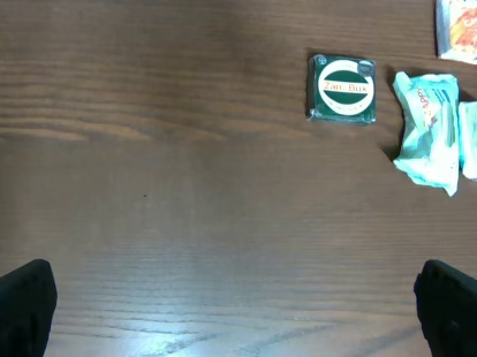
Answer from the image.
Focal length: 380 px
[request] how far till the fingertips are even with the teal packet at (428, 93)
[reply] The teal packet at (428, 93): 28.6 centimeters.
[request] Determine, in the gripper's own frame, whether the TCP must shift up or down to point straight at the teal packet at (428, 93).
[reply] Move the gripper down.
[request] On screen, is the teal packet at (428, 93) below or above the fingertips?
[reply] In the shot, the teal packet at (428, 93) is above the fingertips.
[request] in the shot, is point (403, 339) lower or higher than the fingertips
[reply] In the shot, point (403, 339) appears lower than the fingertips.
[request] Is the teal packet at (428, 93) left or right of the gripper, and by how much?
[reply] Looks like 19.4 centimeters to the right.
